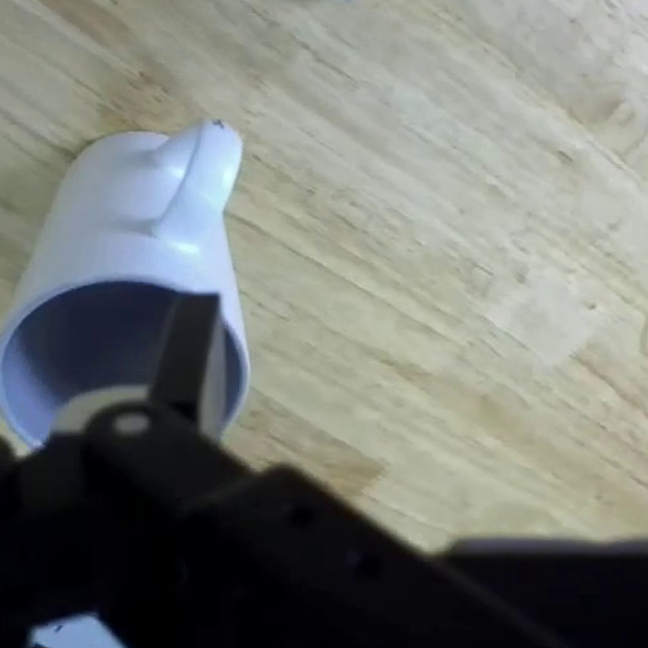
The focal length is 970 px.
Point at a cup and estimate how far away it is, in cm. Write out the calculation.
Pixel: (134, 252)
Edge pixels: (18, 287), (234, 280)
Size in the image = √((234 - 18)² + (287 - 280)²) = 216 px
True size ≈ 7.2 cm
Distance from the camera = focal length · true size / size in the image = 970 · 7.2 / 216 = 32.3 cm
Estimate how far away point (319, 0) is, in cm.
39.9
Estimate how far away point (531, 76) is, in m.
0.42
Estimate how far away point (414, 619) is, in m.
0.08
